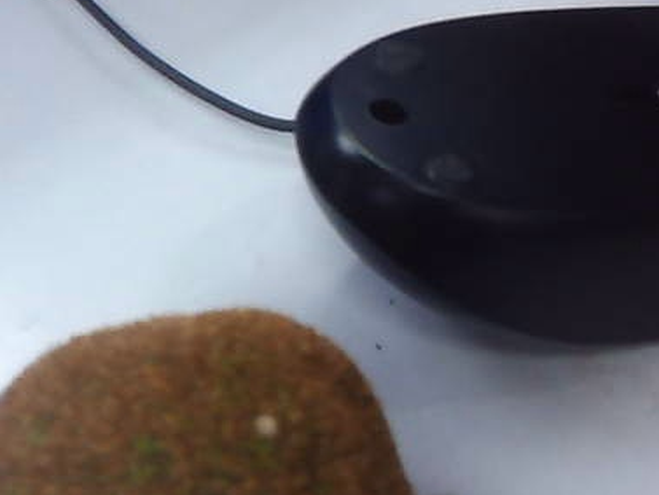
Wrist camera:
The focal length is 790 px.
### Out of the spot at pixel x=568, y=249 and the spot at pixel x=282, y=380, which one is the farther away? Use a full sentence.
Of the spot at pixel x=568, y=249 and the spot at pixel x=282, y=380, the more remote from the camera is the spot at pixel x=568, y=249.

### What's the range from the camera to the spot at pixel x=633, y=266? Roughly is fine. Use a full sentence.
From the lens, the spot at pixel x=633, y=266 is about 0.12 meters away.

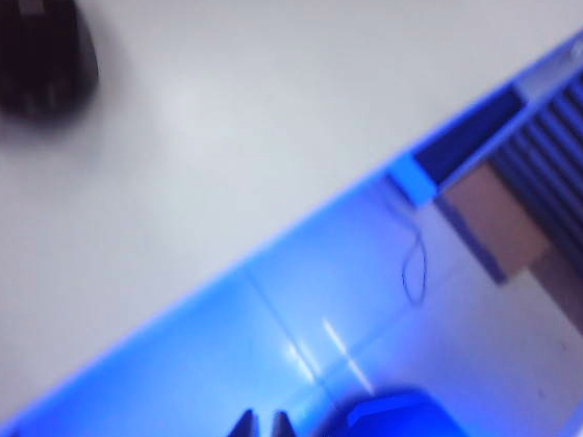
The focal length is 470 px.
### What's the range from the camera to the spot at pixel x=576, y=350? Roughly is fine. Use a full sentence.
From the lens, the spot at pixel x=576, y=350 is about 1.15 meters away.

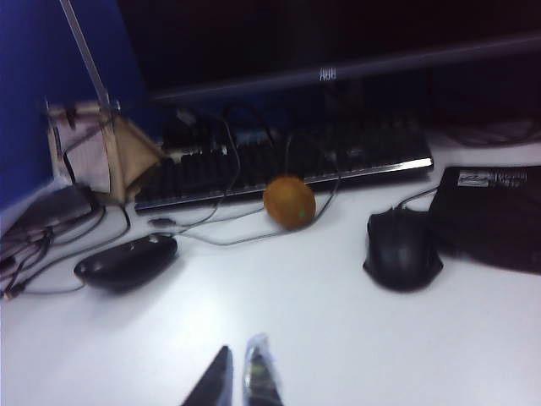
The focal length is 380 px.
### What's the range from the camera to the spot at pixel x=79, y=57? Roughly is fine. Use a full sentence.
From the lens, the spot at pixel x=79, y=57 is about 0.80 meters away.

